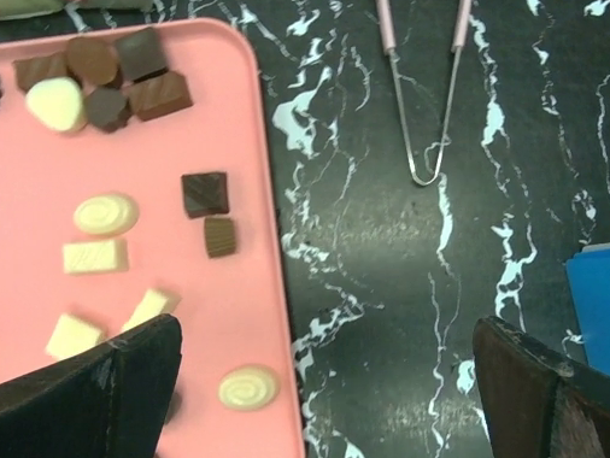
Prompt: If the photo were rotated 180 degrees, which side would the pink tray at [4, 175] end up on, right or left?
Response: right

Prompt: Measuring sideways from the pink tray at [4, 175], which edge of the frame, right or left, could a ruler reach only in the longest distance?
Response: right

